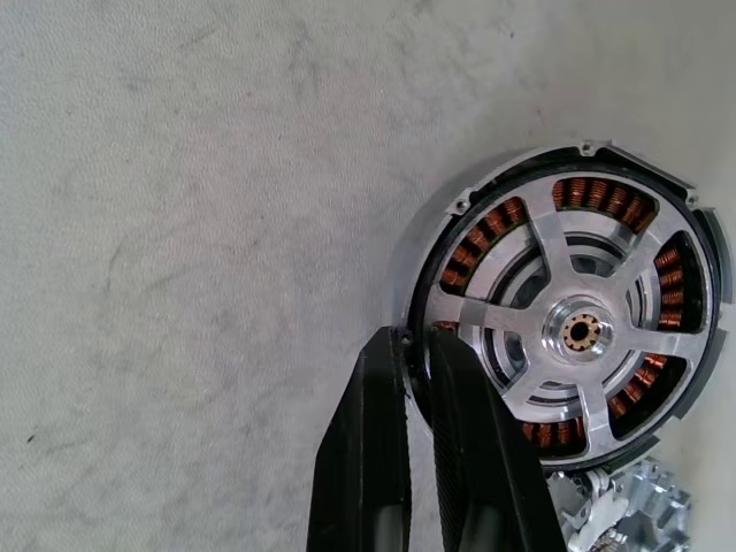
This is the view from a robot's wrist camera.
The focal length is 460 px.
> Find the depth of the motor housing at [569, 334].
0.103m
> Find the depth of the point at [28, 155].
0.113m
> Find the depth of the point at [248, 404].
0.127m
